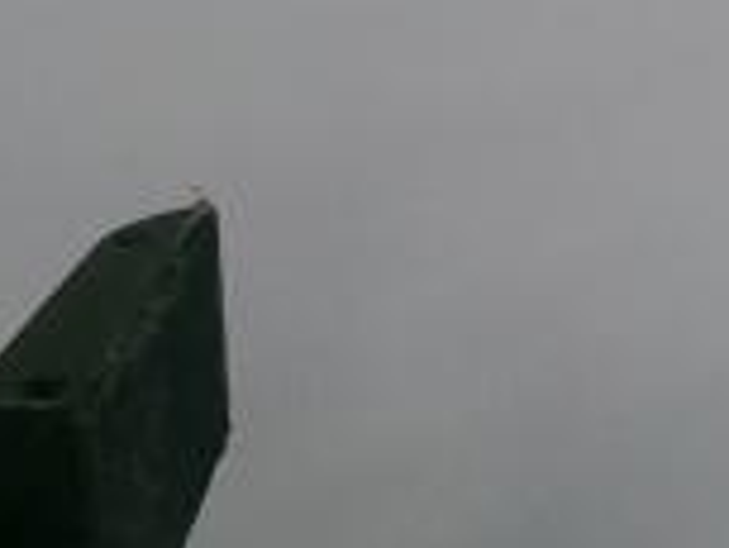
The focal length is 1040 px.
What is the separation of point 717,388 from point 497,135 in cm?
6.7

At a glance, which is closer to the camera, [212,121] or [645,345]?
[645,345]

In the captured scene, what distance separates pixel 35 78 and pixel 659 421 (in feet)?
0.46

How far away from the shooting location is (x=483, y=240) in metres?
0.19

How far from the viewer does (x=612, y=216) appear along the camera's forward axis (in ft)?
0.64

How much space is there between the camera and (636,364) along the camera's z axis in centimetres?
17.6

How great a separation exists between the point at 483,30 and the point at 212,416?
15.1cm

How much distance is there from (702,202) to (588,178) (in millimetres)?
23

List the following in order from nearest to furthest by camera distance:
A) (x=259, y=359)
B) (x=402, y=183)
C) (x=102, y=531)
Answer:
1. (x=102, y=531)
2. (x=259, y=359)
3. (x=402, y=183)

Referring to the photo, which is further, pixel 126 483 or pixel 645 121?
pixel 645 121

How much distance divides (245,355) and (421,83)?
0.244 ft

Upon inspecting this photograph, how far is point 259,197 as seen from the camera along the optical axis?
0.648 ft

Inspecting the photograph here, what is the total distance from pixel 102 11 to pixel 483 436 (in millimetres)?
129

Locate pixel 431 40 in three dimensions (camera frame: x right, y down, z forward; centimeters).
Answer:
(1.5, -5.1, 22.5)

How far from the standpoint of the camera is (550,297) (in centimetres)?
18.4

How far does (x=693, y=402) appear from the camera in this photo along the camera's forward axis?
172 millimetres

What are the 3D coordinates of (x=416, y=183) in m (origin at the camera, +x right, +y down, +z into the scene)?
(0.010, -0.018, 0.200)

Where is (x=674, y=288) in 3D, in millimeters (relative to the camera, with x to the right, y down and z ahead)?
(57, 2, 186)

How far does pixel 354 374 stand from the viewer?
0.573 ft

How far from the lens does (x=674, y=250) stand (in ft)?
0.63

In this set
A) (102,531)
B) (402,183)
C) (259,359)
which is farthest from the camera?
(402,183)

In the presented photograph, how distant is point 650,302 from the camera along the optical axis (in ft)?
0.60

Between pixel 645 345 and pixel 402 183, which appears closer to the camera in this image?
pixel 645 345
